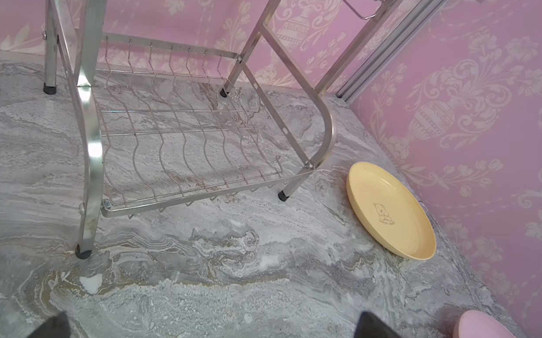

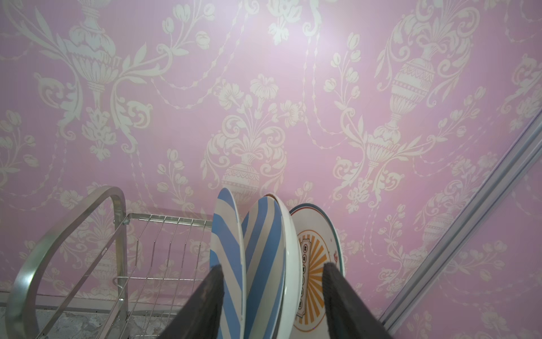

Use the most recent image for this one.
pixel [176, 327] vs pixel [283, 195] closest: pixel [176, 327]
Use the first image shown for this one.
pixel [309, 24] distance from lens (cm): 65.4
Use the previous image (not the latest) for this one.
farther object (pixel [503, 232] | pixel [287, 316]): pixel [503, 232]
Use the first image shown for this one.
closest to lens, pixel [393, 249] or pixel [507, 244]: pixel [393, 249]
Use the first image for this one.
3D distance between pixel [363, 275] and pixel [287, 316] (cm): 17.7
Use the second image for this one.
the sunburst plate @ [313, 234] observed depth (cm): 29.6
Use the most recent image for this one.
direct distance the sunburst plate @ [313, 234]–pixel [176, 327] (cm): 26.0
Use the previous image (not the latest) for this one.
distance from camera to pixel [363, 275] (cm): 50.8
